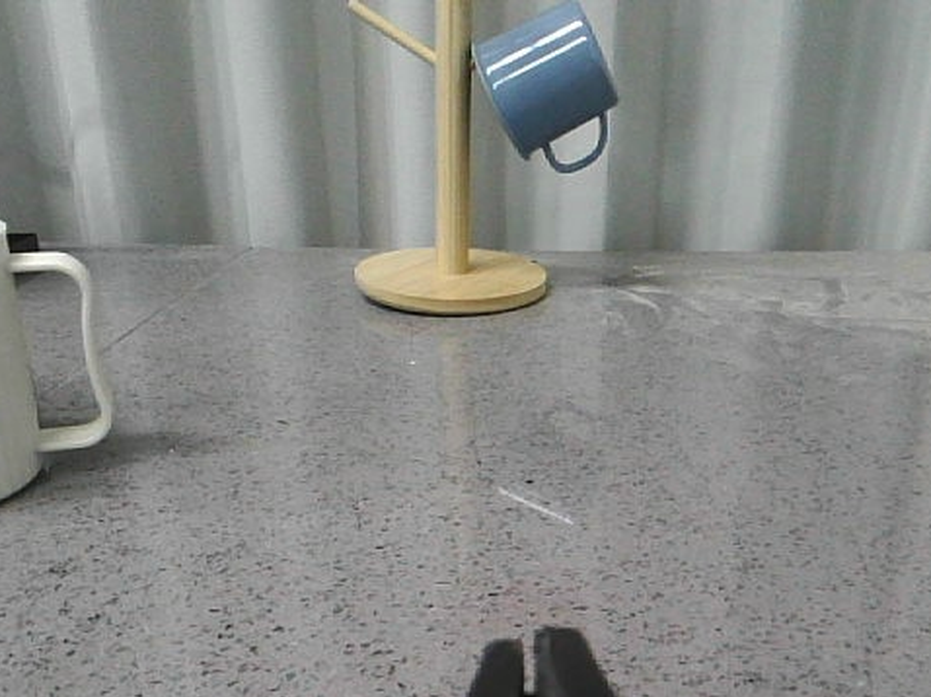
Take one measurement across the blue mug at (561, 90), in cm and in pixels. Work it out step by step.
Real size ~ 6.8 cm
Opposite edges: (500, 118), (608, 69)
Size in pixels = sqrt((608 - 500)**2 + (118 - 69)**2) = 119 px
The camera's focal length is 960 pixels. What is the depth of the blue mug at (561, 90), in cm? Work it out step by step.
Depth = focal length * real size / size in pixels = 960 * 6.8 / 119 = 54.9 cm
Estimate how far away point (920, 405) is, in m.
0.454
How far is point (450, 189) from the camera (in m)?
0.607
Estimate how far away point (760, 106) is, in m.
0.751
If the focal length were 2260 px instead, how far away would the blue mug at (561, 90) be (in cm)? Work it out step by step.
Depth = focal length * real size / size in pixels = 2260 * 6.8 / 119 = 129.1 cm
